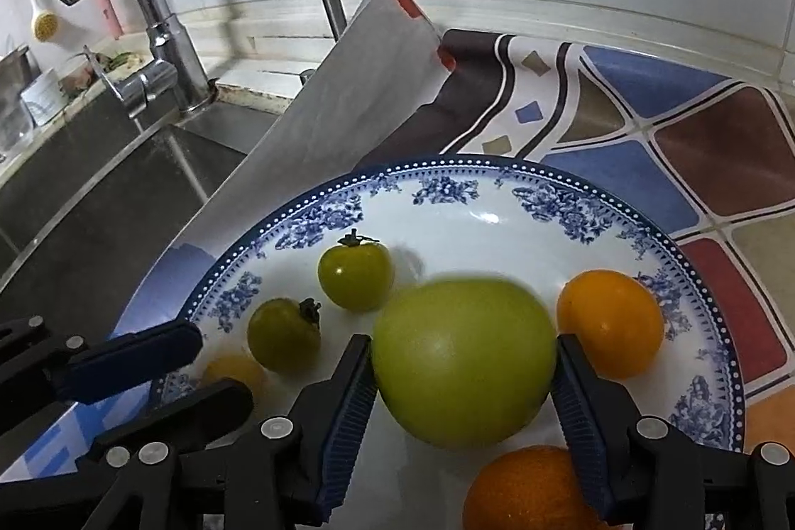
Q: Could you tell me the width of the large green fruit located at column 463, row 354? Roughly is fine. Tell me briefly.
A: Approximately 45 millimeters.
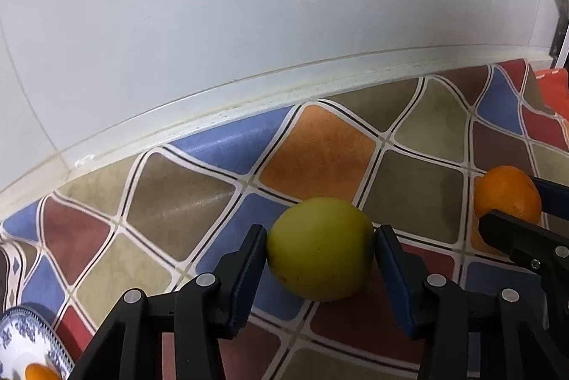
Q: Could you tell me the width of the green fruit located at column 319, row 246? Roughly is fine. Tell me briefly.
A: Approximately 43 millimeters.
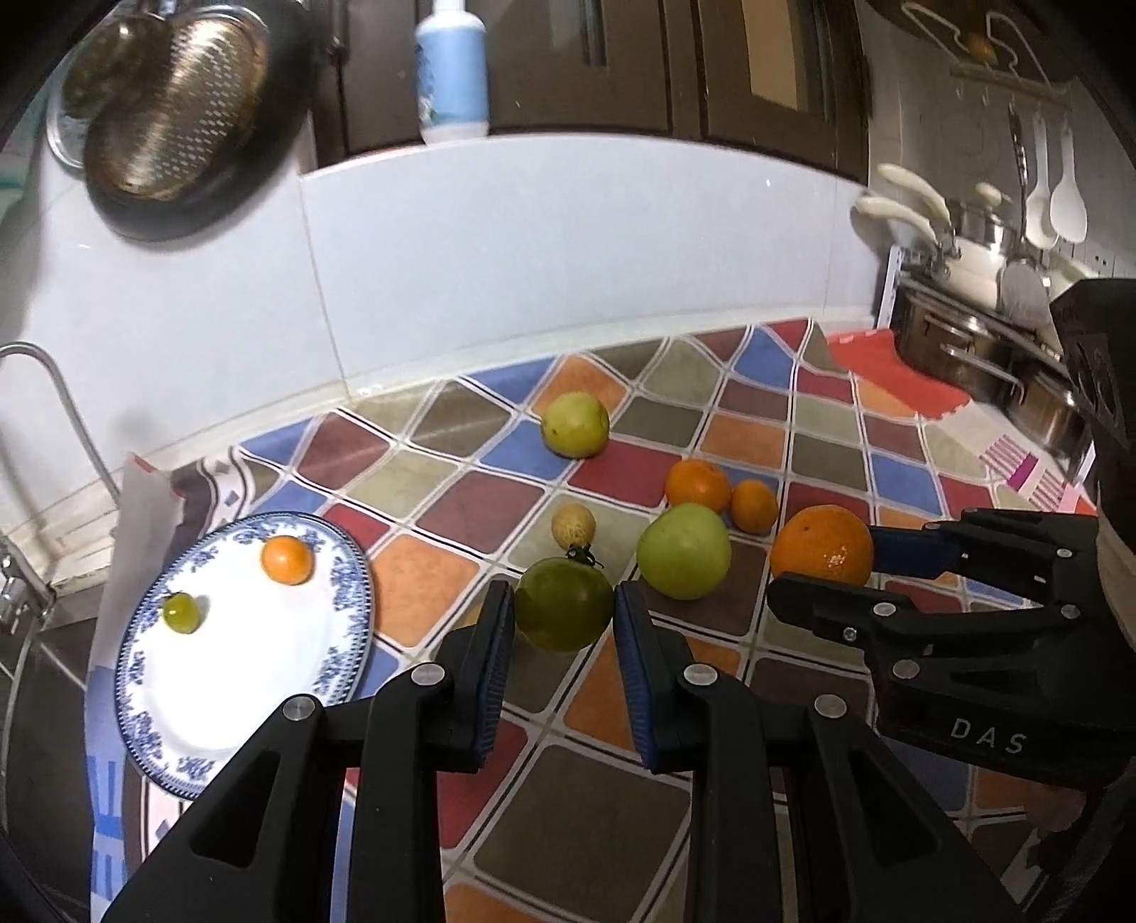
Q: Could you tell me the width of the dark green tomato located at column 561, row 601? Roughly is fine. Tell me briefly.
A: Approximately 27 millimeters.
